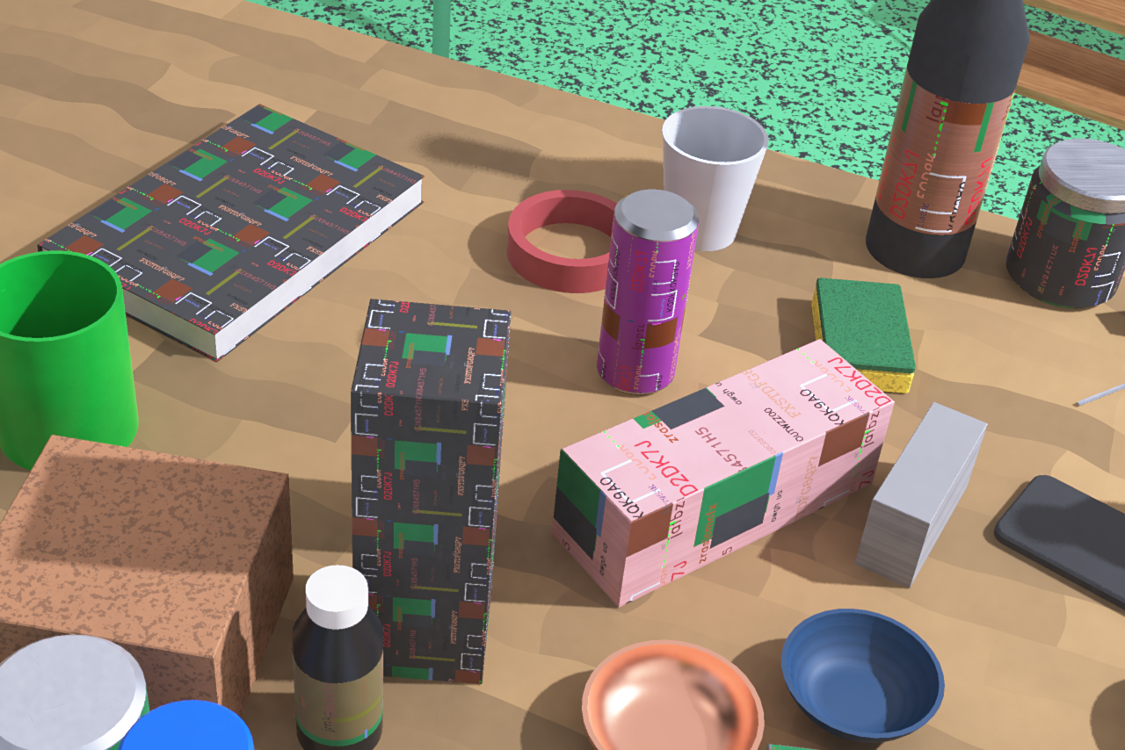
Relative to the camera, the book at pixel (241, 227) sits at a depth of 46 in.
In the depth comparison of the sponge at pixel (867, 329) and the box at pixel (428, 480), the closer one is the box.
The estimated depth of pixel (485, 126) from the camera is 53 in.
As the crow flies, the box at pixel (428, 480) to the book at pixel (241, 227) is 17 in.
The camera sees pixel (736, 502) at a depth of 38 in.
In the real scene, pixel (983, 43) and the sponge at pixel (867, 329) are separated by 8 in, point to point.
The distance from the camera to pixel (574, 527) comes out to 38 in.
